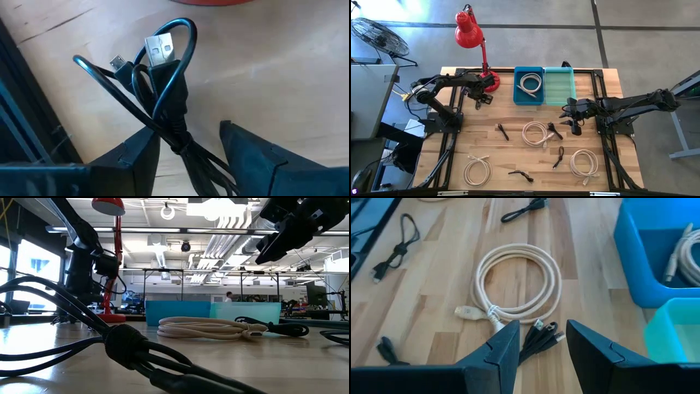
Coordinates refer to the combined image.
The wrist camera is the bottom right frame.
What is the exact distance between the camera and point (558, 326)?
260mm

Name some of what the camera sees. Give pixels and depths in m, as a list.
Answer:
- white coil (517, 282): 0.300 m

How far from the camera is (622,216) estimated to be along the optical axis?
291 mm

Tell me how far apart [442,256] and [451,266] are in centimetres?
3.3

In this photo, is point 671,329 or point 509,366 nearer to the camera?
point 509,366

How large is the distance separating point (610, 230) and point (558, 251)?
0.120 meters

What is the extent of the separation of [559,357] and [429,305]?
0.220 metres

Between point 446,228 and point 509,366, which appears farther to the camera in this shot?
point 446,228

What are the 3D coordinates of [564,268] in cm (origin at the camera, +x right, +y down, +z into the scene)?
(6.2, -4.8, 30.9)

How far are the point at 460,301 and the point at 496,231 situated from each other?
6.65 inches

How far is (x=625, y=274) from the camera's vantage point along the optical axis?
0.293m

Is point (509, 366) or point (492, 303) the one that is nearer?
point (509, 366)

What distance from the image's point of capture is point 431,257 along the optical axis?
33.7 cm

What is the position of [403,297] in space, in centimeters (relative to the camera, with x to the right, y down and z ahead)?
(-21.3, 0.3, 29.7)

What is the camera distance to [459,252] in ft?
1.115

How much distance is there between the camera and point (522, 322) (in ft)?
0.858

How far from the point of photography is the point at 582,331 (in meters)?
0.087

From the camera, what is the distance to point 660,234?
0.332m
